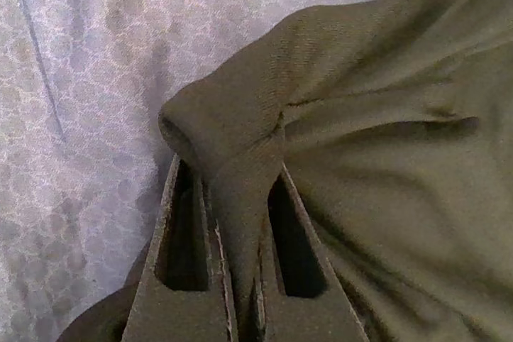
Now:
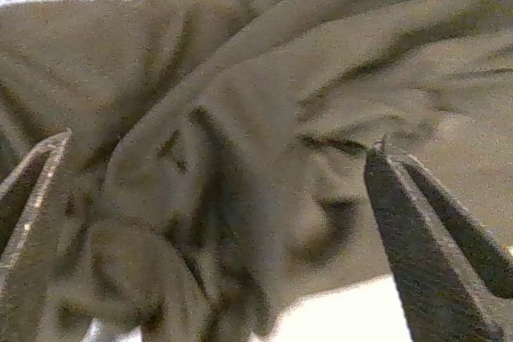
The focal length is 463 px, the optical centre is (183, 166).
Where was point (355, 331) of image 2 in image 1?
out of view
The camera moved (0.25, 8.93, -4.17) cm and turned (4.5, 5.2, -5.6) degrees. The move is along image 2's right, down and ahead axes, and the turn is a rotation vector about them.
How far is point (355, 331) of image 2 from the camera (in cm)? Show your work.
Match in image 1: out of view, so can't triangulate
Estimated depth ≈ 22.2 cm
